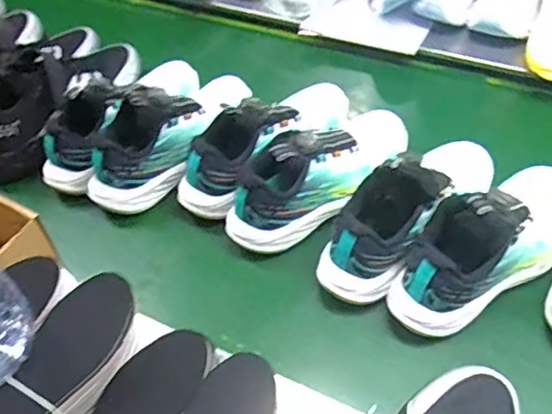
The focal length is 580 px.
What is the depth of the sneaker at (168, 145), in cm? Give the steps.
Edges: (228, 75), (113, 212)
Physical span across the line of sight ~ 23.4 cm
Apparent span = sqrt((228 - 113)**2 + (212 - 75)**2) = 179 px
Depth = focal length * physical span / apparent span = 580 * 23.4 / 179 = 75.8 cm
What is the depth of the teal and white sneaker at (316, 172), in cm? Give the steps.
Edges: (235, 243), (388, 110)
Physical span across the line of sight ~ 24.5 cm
Apparent span = sqrt((388 - 235)**2 + (243 - 110)**2) = 203 px
Depth = focal length * physical span / apparent span = 580 * 24.5 / 203 = 70.0 cm
